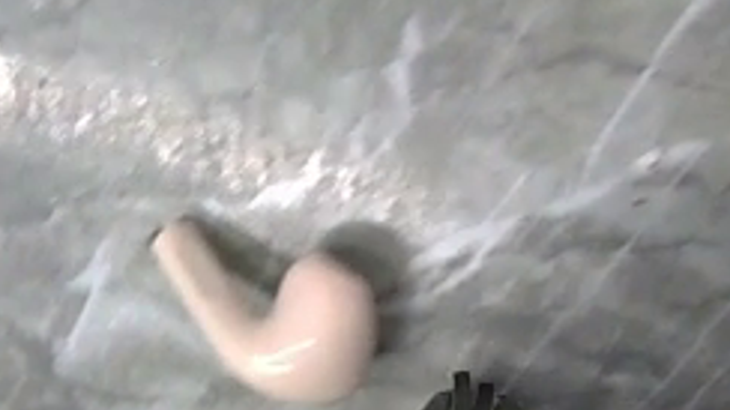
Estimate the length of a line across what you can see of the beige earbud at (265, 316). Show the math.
Physical size ≈ 2.7 cm
Opposite edges: (180, 296), (375, 343)
Size in pixels = √((375 − 180)² + (343 − 296)²) = 201 px
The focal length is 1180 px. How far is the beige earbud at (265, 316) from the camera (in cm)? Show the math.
Depth = focal length × physical size / size in pixels = 1180 × 2.7 / 201 = 15.9 cm
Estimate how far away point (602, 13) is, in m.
0.134
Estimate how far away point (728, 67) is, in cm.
13.3
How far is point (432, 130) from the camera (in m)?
0.142
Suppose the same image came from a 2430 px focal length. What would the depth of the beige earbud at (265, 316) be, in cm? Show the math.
Depth = focal length × physical size / size in pixels = 2430 × 2.7 / 201 = 32.6 cm
